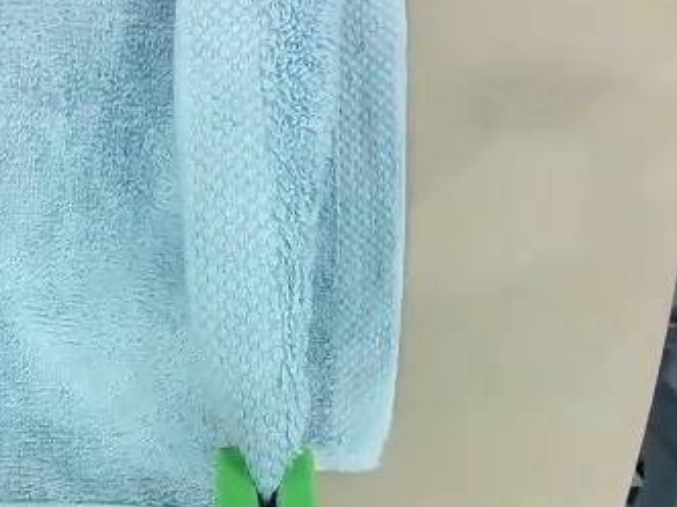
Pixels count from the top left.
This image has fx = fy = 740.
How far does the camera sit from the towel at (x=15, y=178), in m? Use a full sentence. The towel at (x=15, y=178) has a depth from the camera of 0.173 m.
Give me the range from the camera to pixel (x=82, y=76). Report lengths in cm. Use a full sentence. The camera sees pixel (x=82, y=76) at a depth of 16.8 cm.
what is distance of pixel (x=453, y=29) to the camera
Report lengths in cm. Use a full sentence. The depth of pixel (x=453, y=29) is 18.1 cm.
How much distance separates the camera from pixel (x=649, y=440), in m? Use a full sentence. The camera sees pixel (x=649, y=440) at a depth of 0.971 m.
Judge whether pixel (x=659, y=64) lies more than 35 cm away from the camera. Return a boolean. false
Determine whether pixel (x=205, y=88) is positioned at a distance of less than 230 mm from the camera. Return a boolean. true
